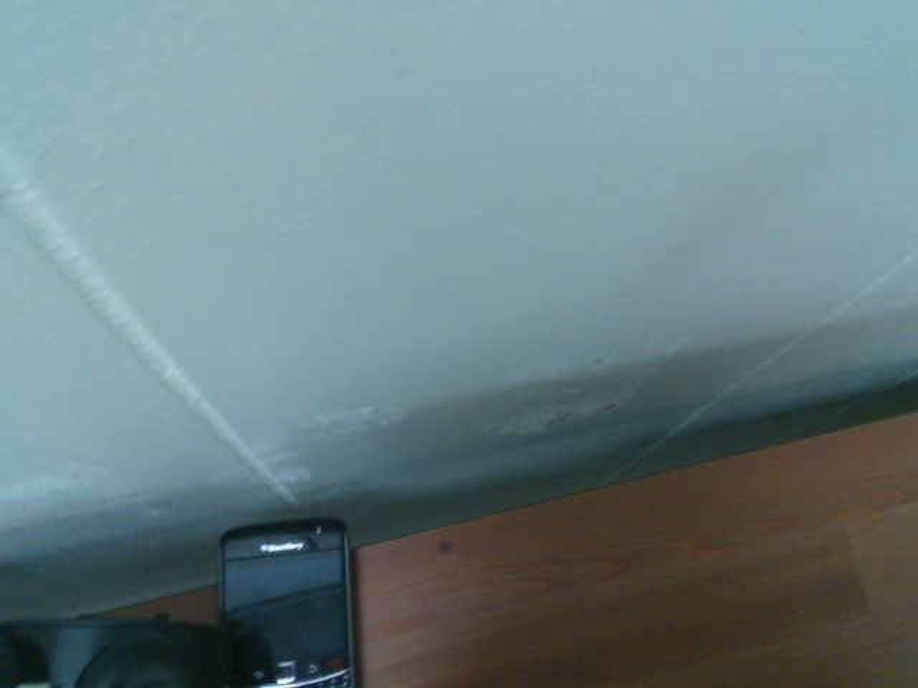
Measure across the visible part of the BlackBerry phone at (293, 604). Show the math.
True span ≈ 5.7 cm
Edges: (221, 608), (350, 602)
Span in pixels = √((350 − 221)² + (608 − 602)²) = 129 px
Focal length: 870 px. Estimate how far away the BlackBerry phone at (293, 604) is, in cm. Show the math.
Distance = focal length × true span / span in pixels = 870 × 5.7 / 129 = 38.4 cm
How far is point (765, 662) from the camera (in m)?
0.409
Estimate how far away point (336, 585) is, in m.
0.400
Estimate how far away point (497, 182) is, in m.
0.197
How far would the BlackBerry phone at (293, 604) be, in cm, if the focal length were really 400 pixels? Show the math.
Distance = focal length × true span / span in pixels = 400 × 5.7 / 129 = 17.7 cm
